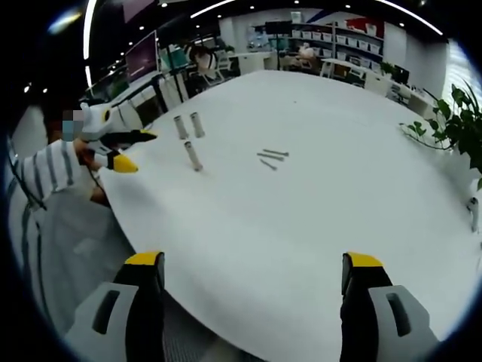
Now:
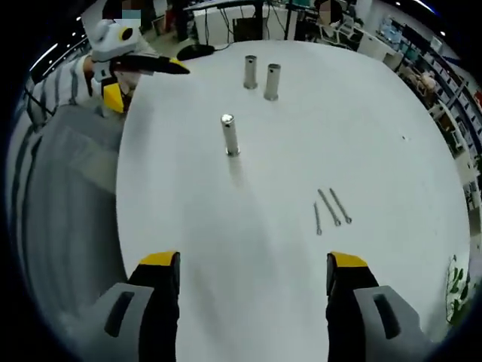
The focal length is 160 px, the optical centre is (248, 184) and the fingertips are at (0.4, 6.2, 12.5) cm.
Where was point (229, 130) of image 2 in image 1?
[191, 150]
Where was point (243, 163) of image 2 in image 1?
[208, 170]
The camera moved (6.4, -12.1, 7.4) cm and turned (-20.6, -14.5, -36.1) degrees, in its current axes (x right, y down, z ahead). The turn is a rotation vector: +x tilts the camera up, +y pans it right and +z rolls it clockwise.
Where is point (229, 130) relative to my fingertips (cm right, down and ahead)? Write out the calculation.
Same point in image 1: (191, 150)
Lens distortion: too large to triangulate
Estimated depth ≈ 15.7 cm
Right of the camera ≈ -2.0 cm
Down from the camera ≈ -5.6 cm
Offset = (right, down, depth) − fingertips = (-2.0, -5.6, 15.7) − (0.4, 6.2, 12.5) = (-2.4, -11.8, 3.2) cm
Would closing now pinch that exact spot? no
